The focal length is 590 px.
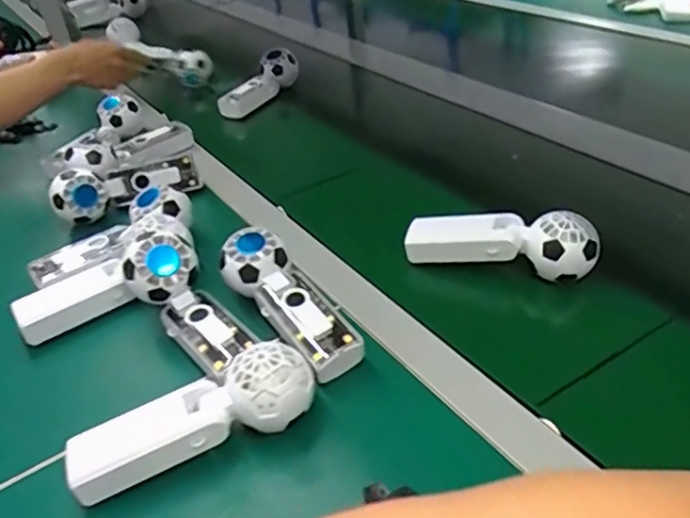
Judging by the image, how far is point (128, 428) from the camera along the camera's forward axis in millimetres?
404

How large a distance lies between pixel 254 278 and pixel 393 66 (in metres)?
1.509

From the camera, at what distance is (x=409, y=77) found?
1.852 metres

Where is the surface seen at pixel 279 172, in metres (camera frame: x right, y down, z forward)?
(-0.119, -0.155, 1.064)

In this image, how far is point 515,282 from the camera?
0.561 m

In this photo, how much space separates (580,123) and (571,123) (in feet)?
0.155

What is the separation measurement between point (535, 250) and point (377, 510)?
15.05 inches

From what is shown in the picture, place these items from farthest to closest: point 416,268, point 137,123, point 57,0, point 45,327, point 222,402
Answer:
point 57,0, point 137,123, point 416,268, point 45,327, point 222,402

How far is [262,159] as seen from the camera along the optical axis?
3.369 ft

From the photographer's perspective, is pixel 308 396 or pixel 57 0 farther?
pixel 57 0

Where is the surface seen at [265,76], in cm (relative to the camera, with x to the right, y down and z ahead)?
(-12.9, -29.8, 96.6)

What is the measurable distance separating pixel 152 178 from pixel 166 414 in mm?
385

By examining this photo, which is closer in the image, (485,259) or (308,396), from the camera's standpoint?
(308,396)

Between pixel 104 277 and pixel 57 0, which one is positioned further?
pixel 57 0

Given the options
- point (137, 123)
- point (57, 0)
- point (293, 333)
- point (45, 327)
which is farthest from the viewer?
point (57, 0)

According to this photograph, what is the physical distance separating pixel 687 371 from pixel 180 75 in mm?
925

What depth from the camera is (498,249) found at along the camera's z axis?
54.4 centimetres

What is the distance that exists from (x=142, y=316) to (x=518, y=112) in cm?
144.4

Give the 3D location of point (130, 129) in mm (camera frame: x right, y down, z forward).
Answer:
(-322, -194, 885)

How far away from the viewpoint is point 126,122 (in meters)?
0.869

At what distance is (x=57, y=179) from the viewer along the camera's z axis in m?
0.668

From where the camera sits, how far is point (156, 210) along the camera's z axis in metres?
0.605

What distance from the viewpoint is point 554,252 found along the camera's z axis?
521 mm
